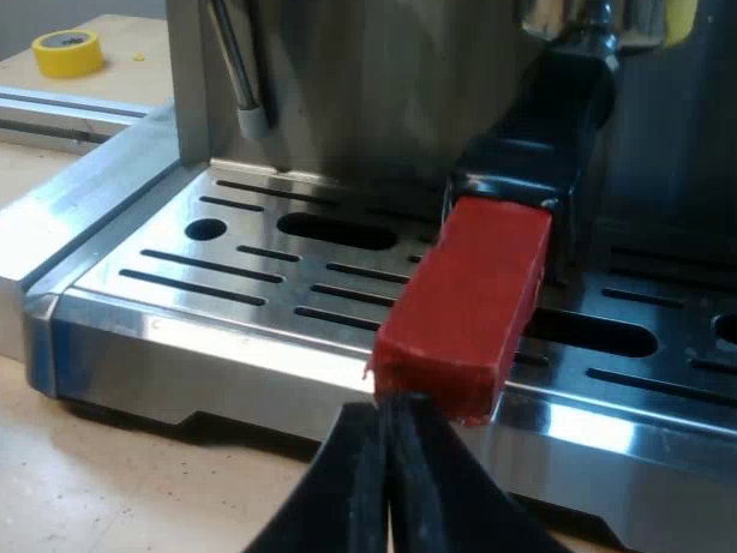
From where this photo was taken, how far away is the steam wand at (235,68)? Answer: 0.345m, roughly.
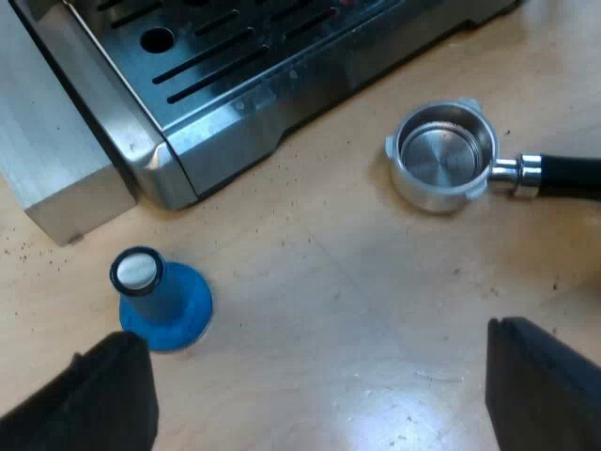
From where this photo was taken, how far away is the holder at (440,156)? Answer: 0.353m, roughly.
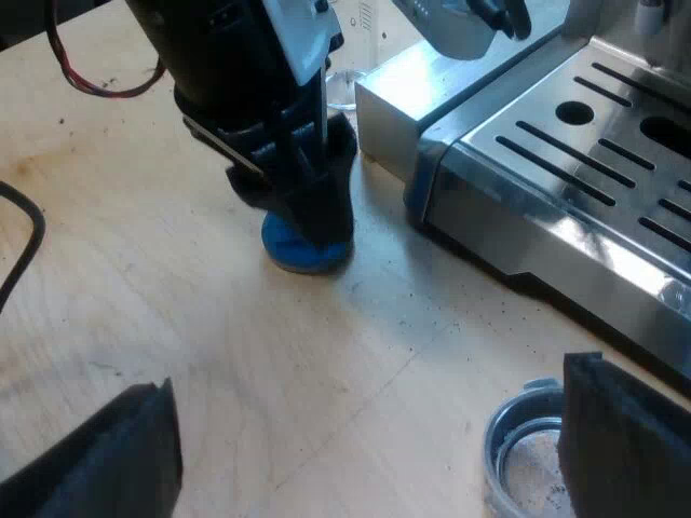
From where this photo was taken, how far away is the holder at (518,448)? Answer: 0.289m, roughly.
